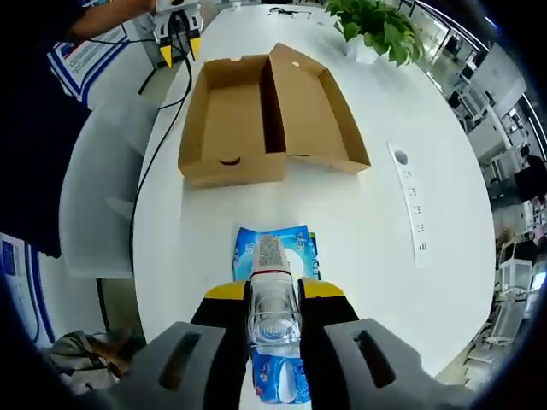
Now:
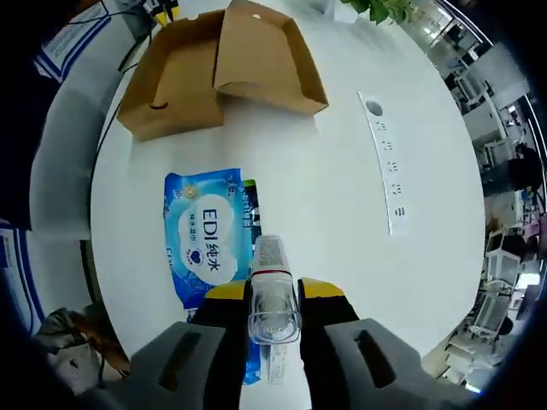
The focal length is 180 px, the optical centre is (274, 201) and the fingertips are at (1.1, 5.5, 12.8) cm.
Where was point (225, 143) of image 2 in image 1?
[286, 199]
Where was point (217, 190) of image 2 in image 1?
[288, 244]
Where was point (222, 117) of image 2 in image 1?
[282, 173]
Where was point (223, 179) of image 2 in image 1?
[293, 235]
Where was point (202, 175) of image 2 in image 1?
[277, 232]
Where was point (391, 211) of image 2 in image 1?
[416, 246]
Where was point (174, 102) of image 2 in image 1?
[245, 158]
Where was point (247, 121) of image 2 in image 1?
[305, 179]
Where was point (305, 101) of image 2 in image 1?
[352, 163]
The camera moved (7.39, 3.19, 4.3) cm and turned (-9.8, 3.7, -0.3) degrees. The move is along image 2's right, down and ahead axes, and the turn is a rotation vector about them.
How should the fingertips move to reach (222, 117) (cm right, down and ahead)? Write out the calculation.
In image 1: (282, 173)
Lens distortion: too large to triangulate
Estimated depth ≈ 23.9 cm
Right of the camera ≈ -7.6 cm
Down from the camera ≈ -12.6 cm
From the fingertips = (right, down, depth) - fingertips = (-7.6, -12.6, 23.9) - (1.1, 5.5, 12.8) = (-8.7, -18.1, 11.1) cm
Between the fingers? no
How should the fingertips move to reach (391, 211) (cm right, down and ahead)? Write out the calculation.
In image 1: (416, 246)
Lens distortion: too large to triangulate
Estimated depth ≈ 26.7 cm
Right of the camera ≈ 20.4 cm
Down from the camera ≈ 1.7 cm
From the fingertips = (right, down, depth) - fingertips = (20.4, 1.7, 26.7) - (1.1, 5.5, 12.8) = (19.3, -3.8, 13.9) cm
Between the fingers? no
